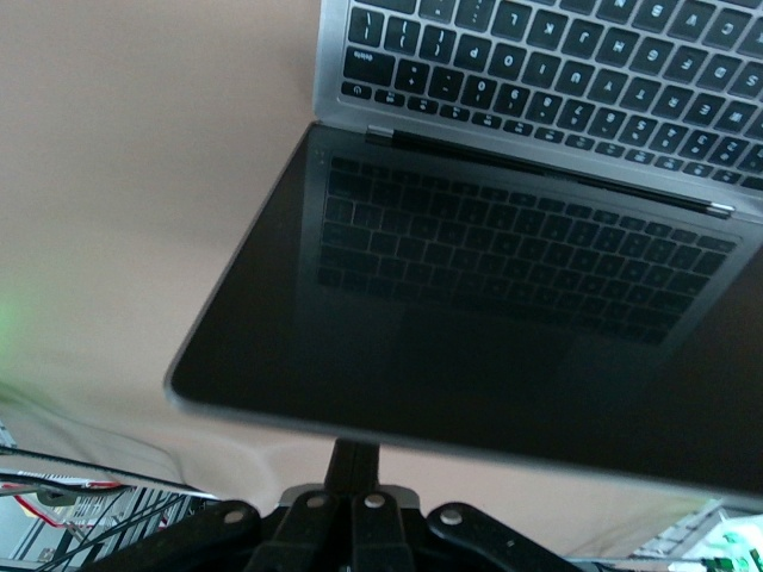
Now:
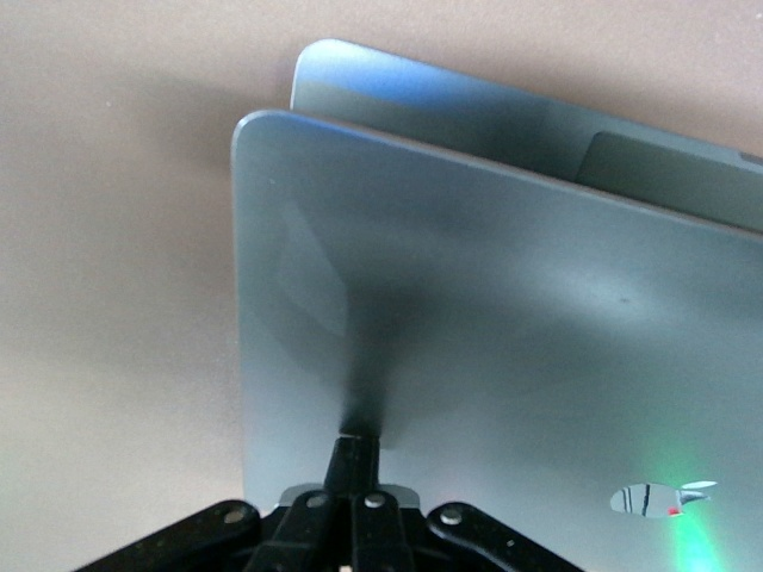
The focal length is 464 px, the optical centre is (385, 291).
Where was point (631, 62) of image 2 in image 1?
out of view
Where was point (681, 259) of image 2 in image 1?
out of view
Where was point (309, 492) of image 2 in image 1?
on the gripper
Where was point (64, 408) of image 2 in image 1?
[156, 18]
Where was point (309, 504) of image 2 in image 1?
on the gripper
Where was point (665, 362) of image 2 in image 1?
out of view
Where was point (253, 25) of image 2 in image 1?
out of view
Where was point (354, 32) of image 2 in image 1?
out of view
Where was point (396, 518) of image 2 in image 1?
on the gripper
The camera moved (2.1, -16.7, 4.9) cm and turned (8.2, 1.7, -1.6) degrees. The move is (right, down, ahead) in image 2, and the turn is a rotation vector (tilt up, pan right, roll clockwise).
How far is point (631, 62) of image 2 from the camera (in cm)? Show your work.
Same point in image 1: out of view, so can't triangulate
Depth by eye: about 12.5 cm
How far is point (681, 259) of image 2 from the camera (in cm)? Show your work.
Same point in image 1: out of view, so can't triangulate
Depth by eye: about 12.0 cm
